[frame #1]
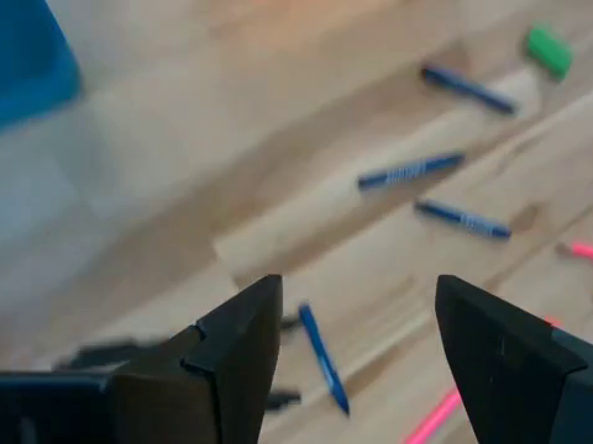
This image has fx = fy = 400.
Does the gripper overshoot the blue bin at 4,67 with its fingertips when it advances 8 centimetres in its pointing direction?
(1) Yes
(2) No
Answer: 2
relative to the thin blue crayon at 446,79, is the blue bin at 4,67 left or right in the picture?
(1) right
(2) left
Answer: 2
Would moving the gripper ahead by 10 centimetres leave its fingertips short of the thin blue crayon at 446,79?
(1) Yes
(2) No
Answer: 1
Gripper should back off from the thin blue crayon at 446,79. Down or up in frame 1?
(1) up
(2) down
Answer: 2
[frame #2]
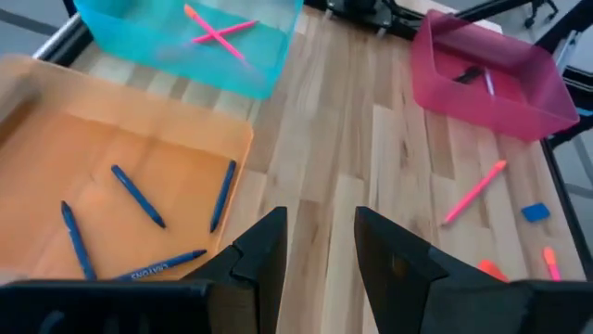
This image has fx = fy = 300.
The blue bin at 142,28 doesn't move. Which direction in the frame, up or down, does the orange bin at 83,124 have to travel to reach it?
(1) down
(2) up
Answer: 2
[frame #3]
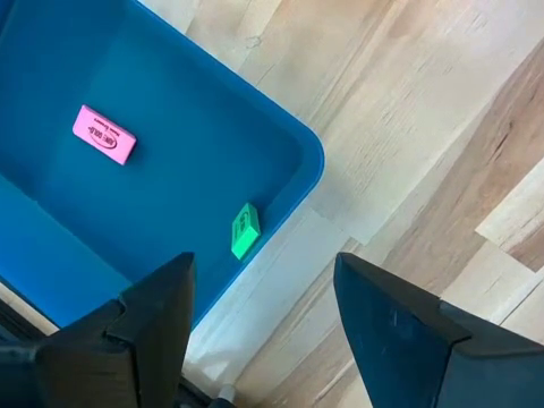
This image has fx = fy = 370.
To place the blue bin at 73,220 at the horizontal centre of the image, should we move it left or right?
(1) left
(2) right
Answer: 2
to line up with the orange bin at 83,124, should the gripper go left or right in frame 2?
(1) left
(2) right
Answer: 1
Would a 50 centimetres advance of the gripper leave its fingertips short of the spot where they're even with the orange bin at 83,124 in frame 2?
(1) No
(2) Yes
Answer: 1
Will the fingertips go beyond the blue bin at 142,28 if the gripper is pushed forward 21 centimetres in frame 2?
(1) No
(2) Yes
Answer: 1
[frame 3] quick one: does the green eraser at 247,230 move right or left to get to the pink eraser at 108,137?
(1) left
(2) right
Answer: 1
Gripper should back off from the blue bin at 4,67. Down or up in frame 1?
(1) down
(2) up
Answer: 1
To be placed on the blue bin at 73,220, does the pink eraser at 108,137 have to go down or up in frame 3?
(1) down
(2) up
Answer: 1
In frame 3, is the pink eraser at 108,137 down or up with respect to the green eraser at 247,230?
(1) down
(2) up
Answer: 2
